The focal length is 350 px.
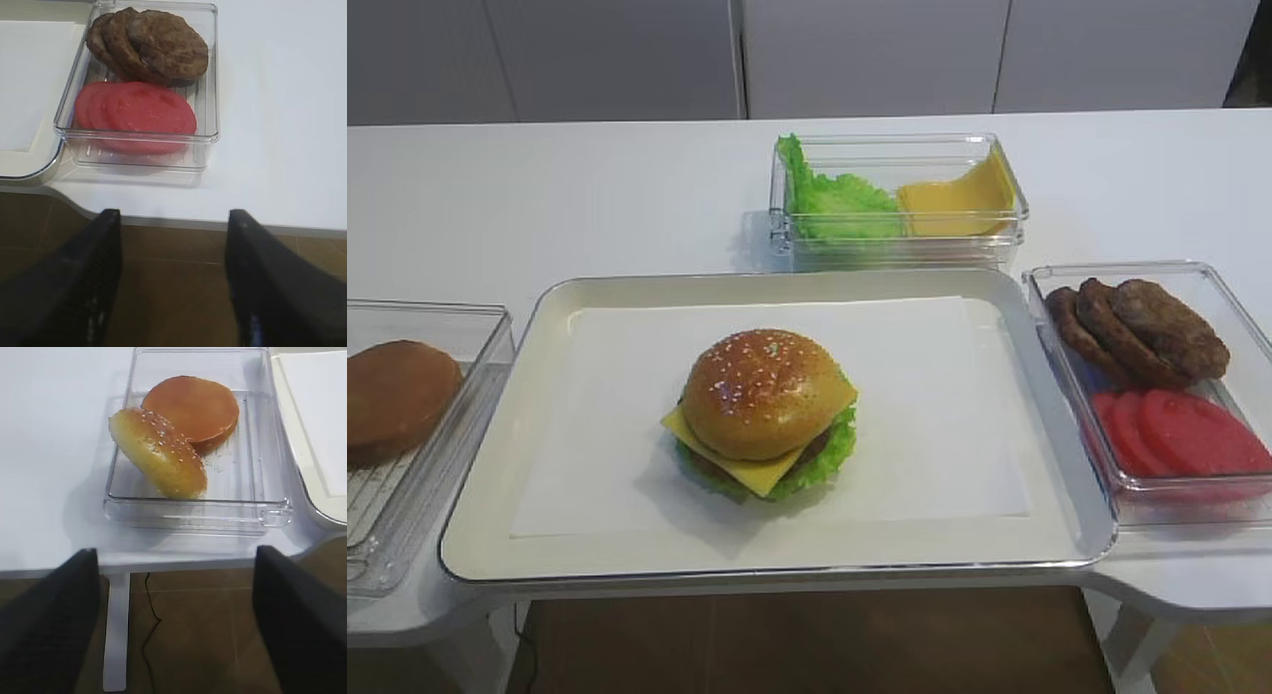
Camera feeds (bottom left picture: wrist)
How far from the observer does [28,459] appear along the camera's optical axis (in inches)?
13.54

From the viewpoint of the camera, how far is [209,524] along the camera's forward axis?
0.901 feet

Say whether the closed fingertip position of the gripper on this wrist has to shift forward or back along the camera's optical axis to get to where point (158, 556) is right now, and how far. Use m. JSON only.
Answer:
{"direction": "forward", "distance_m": 0.161}

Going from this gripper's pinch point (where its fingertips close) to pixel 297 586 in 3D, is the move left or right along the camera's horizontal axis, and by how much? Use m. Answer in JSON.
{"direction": "right", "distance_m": 0.031}

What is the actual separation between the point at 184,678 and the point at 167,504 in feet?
2.86

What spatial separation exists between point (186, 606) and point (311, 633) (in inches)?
41.56

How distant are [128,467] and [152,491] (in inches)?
1.20

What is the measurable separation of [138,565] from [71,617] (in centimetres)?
19.0

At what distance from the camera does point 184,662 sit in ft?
3.35

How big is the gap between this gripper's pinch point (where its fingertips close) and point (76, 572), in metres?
0.04

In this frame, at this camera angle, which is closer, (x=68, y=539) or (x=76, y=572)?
(x=76, y=572)

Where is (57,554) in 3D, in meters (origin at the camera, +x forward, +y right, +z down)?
(0.289, -0.094, 0.027)

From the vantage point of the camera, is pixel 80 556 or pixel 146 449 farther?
pixel 146 449

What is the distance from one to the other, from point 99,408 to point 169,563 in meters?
0.20

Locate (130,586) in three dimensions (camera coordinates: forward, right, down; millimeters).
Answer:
(1146, -138, 211)

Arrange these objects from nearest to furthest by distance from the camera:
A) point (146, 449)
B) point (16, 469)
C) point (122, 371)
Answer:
point (146, 449) → point (16, 469) → point (122, 371)

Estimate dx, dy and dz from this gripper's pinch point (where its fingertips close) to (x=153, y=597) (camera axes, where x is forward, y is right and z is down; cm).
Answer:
(100.4, -6.3, 21.9)

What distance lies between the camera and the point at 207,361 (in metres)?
0.41

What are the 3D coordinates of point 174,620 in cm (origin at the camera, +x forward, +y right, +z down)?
(108.5, 0.1, 30.1)

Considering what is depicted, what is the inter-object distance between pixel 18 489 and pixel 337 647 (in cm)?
31.5

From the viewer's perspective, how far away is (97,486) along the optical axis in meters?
0.32

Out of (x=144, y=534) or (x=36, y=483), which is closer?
(x=144, y=534)

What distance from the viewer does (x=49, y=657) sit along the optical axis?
0.08 metres

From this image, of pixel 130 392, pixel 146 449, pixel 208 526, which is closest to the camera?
pixel 146 449

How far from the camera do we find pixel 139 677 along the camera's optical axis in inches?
39.78

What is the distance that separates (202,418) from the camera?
33.4 centimetres

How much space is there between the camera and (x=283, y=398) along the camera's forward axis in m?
0.37
